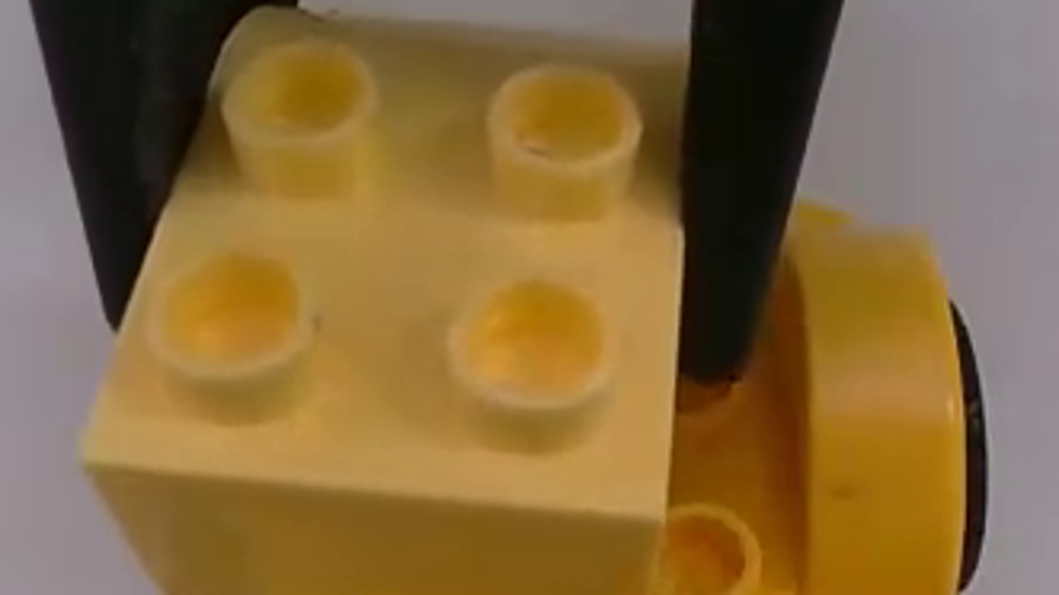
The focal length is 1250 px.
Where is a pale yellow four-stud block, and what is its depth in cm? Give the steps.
Pixel: (417, 299)
Edges: (135, 299), (677, 347)
Apparent span = √((677 − 135)² + (347 − 299)²) = 544 px
Actual span ≈ 3.2 cm
Distance = focal length × actual span ÷ apparent span = 1250 × 3.2 ÷ 544 = 7.4 cm
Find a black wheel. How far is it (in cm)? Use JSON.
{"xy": [974, 449], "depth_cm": 9.6}
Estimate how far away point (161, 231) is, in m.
0.077
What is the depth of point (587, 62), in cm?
8.4
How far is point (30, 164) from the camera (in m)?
0.152
